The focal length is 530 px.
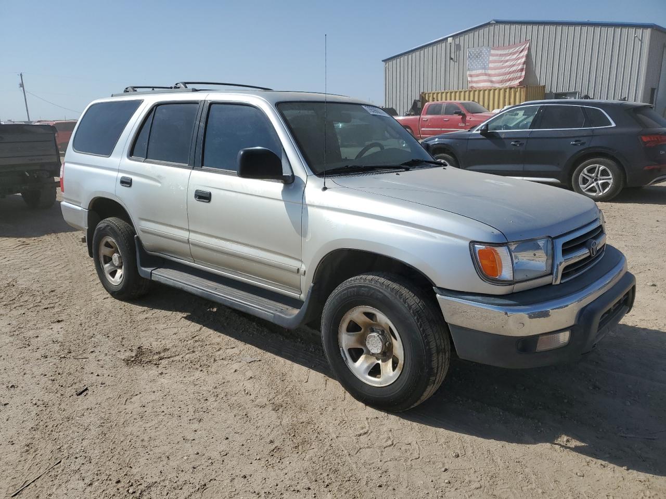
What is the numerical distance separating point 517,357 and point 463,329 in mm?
305

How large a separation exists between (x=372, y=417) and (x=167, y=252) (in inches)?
92.7

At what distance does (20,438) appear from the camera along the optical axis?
9.95 ft

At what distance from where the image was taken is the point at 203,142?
162 inches

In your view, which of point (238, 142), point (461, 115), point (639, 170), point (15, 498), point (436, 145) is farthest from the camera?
point (461, 115)

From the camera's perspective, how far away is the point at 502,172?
9.84 meters

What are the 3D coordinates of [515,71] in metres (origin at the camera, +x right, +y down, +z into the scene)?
(8.92, -8.66, 26.03)

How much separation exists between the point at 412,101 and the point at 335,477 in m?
29.0

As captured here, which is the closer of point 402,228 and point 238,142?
point 402,228

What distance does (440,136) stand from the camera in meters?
10.7

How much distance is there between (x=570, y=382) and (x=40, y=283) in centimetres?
545

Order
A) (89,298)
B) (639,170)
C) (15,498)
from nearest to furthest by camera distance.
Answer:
(15,498) < (89,298) < (639,170)

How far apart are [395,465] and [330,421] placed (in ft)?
1.76

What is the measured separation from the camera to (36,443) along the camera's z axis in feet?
9.77

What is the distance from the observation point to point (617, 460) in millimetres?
2760

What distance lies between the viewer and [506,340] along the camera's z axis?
107 inches

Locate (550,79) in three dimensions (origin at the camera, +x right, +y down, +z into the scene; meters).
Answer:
(10.38, -8.12, 25.45)

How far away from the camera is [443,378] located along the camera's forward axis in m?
3.00

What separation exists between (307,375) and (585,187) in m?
7.24

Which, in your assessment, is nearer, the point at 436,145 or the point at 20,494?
the point at 20,494

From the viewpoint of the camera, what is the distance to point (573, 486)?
8.41 feet

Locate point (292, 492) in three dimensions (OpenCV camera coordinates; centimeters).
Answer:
(-20, 117, 256)

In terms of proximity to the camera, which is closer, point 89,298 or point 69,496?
point 69,496
